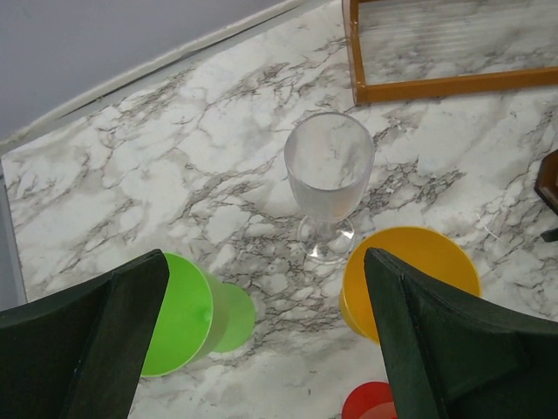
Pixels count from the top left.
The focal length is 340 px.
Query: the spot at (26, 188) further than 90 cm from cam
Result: Nope
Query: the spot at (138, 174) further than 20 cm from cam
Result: Yep
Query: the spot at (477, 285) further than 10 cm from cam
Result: Yep
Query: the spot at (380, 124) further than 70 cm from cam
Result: Nope
